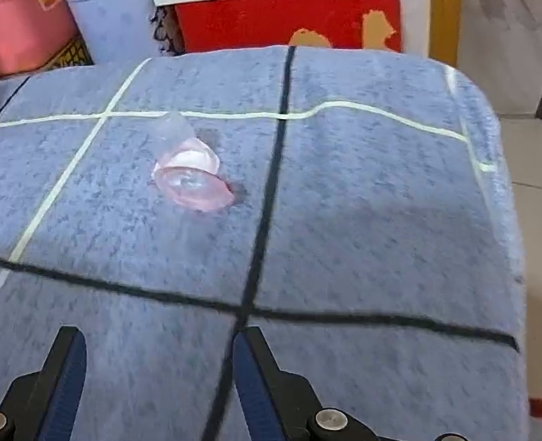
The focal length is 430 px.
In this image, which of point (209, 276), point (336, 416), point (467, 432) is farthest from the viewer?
point (209, 276)

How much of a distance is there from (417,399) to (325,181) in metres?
0.142

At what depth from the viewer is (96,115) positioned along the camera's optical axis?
352 mm

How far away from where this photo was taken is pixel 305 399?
0.291ft

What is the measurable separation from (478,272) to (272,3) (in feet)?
1.946

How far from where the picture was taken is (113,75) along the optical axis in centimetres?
40.6

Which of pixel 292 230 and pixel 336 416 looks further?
pixel 292 230

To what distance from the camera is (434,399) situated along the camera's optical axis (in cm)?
16.8

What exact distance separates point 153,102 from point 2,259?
188 millimetres

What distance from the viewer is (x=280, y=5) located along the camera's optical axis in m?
0.656

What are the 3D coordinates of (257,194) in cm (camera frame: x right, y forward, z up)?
(-0.8, 26.6, 1.6)

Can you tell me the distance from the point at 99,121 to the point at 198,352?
0.240 m

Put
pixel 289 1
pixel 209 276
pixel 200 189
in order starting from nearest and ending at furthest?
pixel 209 276, pixel 200 189, pixel 289 1

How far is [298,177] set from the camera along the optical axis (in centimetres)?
27.1

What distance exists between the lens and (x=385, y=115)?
30.8cm

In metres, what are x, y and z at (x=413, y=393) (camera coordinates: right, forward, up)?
(0.066, 0.170, -0.073)

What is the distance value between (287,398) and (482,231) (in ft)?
0.656

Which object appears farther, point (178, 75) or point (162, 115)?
point (178, 75)

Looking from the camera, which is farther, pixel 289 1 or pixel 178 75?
pixel 289 1

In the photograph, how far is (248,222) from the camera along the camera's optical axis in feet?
0.821

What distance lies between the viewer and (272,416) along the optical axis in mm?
82

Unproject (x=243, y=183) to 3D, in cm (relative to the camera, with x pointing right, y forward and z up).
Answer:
(-1.8, 27.4, 2.3)

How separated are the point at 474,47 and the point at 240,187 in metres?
1.103
